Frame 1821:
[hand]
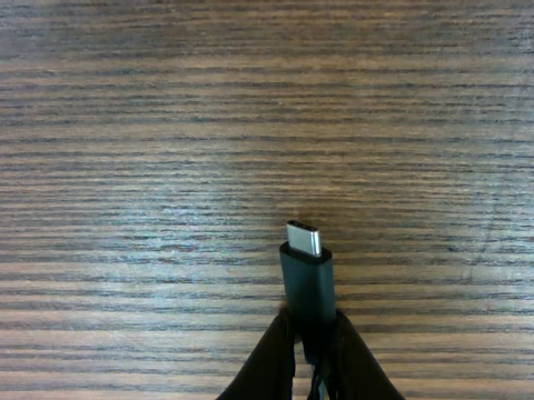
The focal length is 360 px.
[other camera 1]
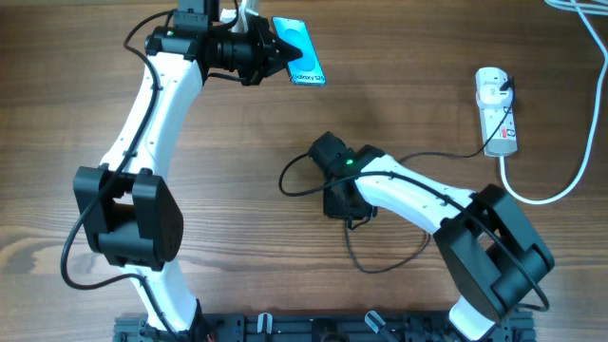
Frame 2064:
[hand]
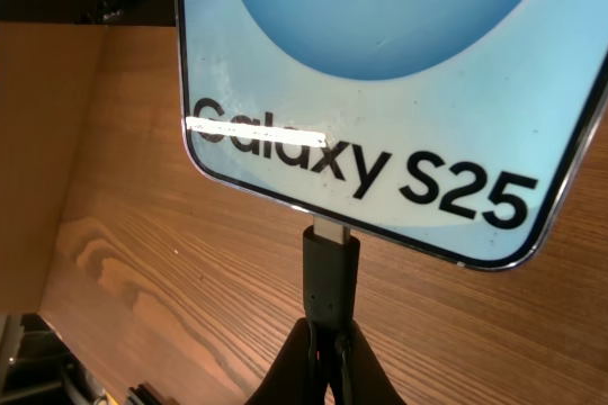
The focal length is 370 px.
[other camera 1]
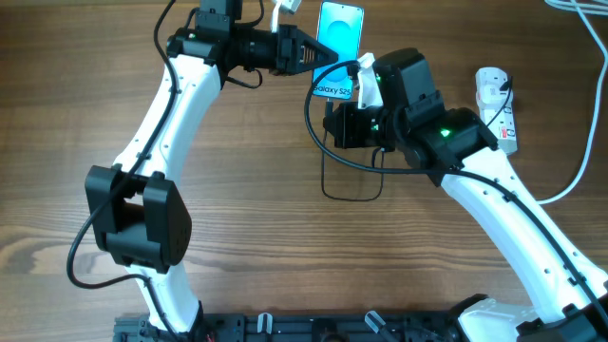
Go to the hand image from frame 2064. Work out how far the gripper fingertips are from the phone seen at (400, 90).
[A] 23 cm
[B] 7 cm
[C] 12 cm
[B]

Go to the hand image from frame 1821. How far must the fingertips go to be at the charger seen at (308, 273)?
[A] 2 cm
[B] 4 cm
[A]

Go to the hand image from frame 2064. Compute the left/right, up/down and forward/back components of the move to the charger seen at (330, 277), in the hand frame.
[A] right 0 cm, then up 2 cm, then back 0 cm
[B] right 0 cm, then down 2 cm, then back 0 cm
[A]

